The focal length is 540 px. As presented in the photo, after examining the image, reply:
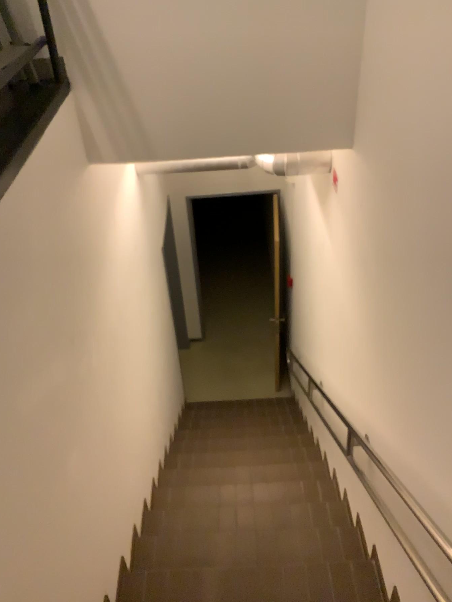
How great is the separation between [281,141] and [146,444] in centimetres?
202

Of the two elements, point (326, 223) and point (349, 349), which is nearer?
point (349, 349)

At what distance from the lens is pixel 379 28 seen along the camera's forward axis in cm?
189

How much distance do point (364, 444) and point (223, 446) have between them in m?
1.87

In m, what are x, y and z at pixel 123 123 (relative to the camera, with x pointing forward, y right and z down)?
(2.35, -0.45, -0.78)

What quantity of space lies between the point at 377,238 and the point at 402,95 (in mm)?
593

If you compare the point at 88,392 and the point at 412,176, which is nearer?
the point at 412,176

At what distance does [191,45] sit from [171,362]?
3.14 metres

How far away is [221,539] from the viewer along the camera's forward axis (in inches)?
110

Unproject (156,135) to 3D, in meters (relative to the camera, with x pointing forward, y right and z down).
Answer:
(2.38, -0.31, -0.73)

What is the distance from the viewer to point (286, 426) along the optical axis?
4749 millimetres

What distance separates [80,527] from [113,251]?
1.43 metres

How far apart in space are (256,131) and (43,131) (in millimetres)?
955

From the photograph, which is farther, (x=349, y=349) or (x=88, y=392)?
(x=349, y=349)

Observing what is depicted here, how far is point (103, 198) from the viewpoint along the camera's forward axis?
8.97 feet

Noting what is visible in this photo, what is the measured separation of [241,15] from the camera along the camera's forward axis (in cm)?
209

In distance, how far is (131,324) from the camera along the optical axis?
128 inches

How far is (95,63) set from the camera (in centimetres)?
218

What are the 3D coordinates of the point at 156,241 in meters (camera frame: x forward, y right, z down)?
(4.55, -0.59, -0.50)

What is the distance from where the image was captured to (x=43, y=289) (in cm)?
174

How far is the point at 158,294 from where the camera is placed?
15.0ft

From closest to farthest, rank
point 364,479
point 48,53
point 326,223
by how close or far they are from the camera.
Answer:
point 48,53 → point 364,479 → point 326,223

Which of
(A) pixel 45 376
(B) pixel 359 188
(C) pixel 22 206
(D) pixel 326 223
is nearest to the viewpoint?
(C) pixel 22 206
